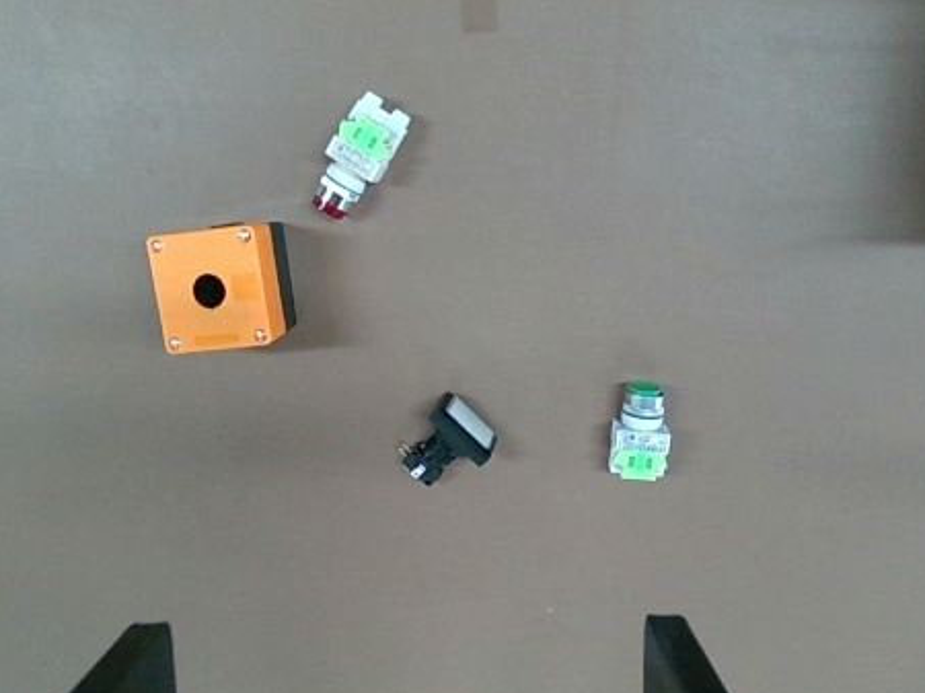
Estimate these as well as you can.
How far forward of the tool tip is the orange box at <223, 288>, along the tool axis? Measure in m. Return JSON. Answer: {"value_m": 0.348}
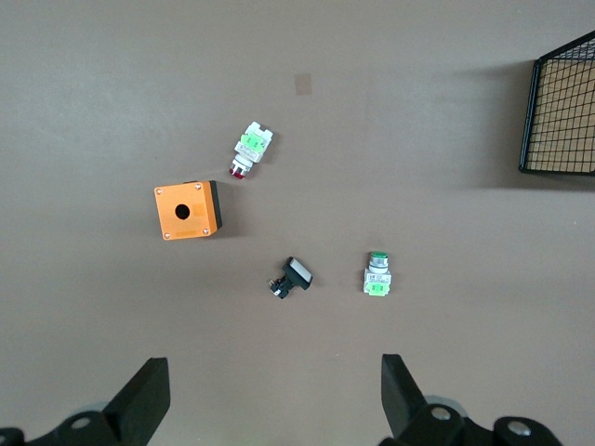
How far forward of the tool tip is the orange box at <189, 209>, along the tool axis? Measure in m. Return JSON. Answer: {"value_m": 0.341}
